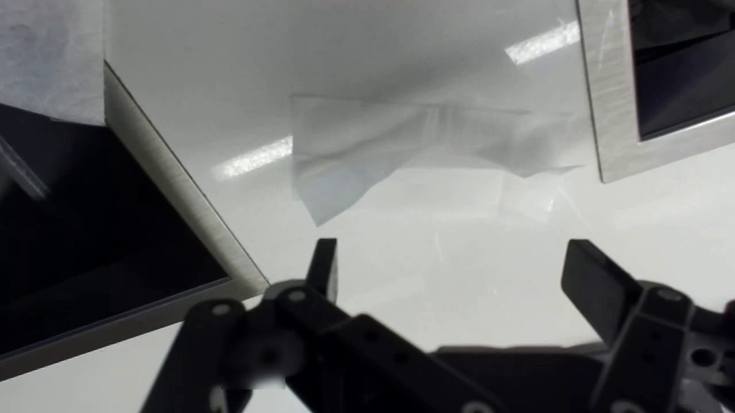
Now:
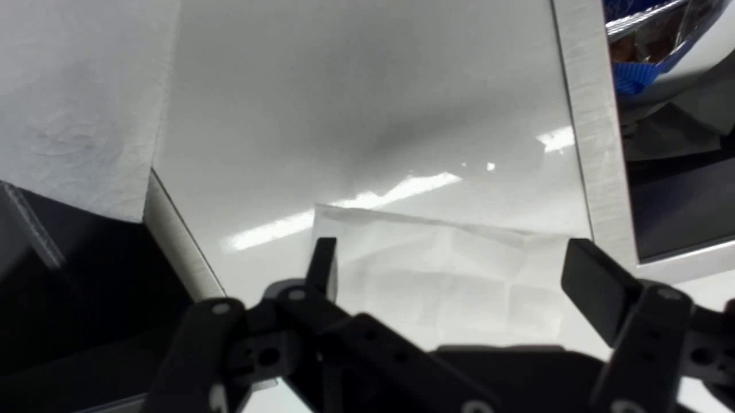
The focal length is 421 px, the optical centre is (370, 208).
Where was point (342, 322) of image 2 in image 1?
on the gripper
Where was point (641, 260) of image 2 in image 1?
[642, 137]
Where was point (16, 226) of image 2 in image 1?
out of view
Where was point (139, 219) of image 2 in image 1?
[101, 121]
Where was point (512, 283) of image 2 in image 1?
[506, 170]
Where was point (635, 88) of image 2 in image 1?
out of view
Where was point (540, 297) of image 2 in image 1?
[534, 184]
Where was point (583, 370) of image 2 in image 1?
on the gripper
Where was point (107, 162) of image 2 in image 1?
[54, 56]
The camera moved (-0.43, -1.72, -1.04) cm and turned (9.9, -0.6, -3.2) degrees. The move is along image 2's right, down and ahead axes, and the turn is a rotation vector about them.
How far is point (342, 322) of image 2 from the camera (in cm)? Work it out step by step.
Match in image 1: it moves with the camera, so can't triangulate
Estimated depth ≈ 9.6 cm
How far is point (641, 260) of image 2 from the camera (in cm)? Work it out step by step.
Match in image 1: (642, 137)
Lens distortion: small
Corrected for the turn = (642, 137) rotated by (-9.9, 0.6, 3.2) degrees = (647, 225)
Shift in y = 225 − 260 = -35 px
Pixels from centre = 225 − 208 = 17 px
Depth = (focal length × move down − pixels from centre × move ahead) / shift = (421 × (-1.72) − 17 × (-1.04)) / (-35) = (-724.12 − (-17.68)) / (-35) = -706.44 / (-35) = 20.2 cm
